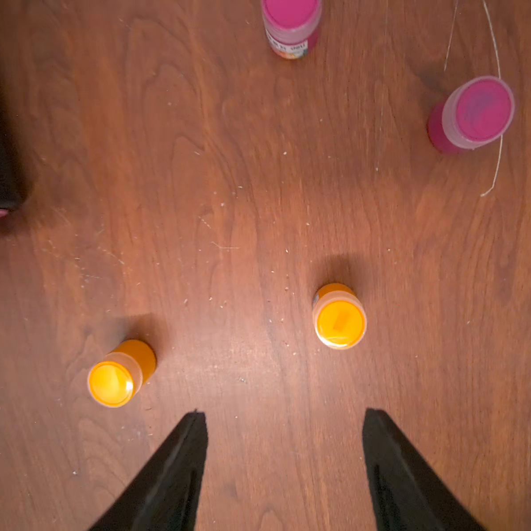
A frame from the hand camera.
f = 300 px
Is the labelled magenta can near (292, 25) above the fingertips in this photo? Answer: yes
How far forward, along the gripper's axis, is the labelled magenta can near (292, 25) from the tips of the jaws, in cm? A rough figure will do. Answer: 14
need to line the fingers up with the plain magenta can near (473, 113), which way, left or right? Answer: right
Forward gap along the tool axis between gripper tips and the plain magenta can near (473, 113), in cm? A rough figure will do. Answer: 12
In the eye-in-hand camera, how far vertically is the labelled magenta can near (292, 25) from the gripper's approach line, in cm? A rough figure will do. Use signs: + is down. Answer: -12
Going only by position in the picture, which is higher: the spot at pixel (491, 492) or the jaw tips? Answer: the jaw tips
